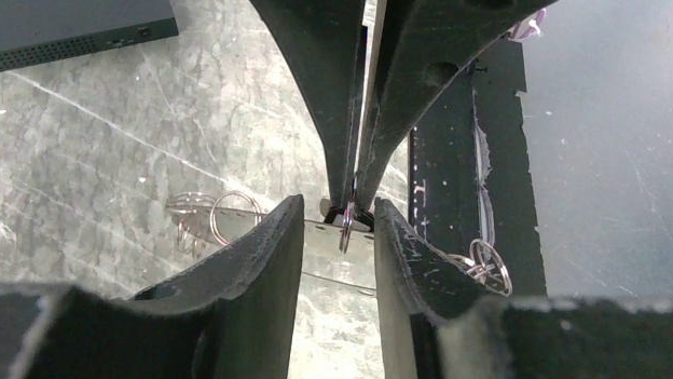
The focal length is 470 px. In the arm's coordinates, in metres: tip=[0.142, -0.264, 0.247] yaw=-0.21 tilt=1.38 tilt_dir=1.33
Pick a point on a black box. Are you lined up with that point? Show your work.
Black box: pixel (58, 7)
Spot straight below the gripper: (339, 204)
Offset right in the picture: about -0.231 m
Offset up in the picture: about 0.245 m
Picture right, in the arm's axes = (cos(yaw), sin(yaw)) = (cos(-0.21), sin(-0.21)) = (0.978, -0.208)
Picture up, in the arm's axes = (-sin(yaw), cos(yaw)) = (0.208, 0.978)
Move = offset right * picture right + offset up * picture up = -0.231 * (0.978, -0.208) + 0.245 * (0.208, 0.978) = (-0.175, 0.288) m
Target = tip + move = (0.142, -0.264) + (-0.175, 0.288) = (-0.033, 0.024) m
Distance to move = sqrt((-0.175)^2 + 0.288^2) = 0.337 m
Lined up (within 0.02 m)? 0.337 >= 0.02, so no
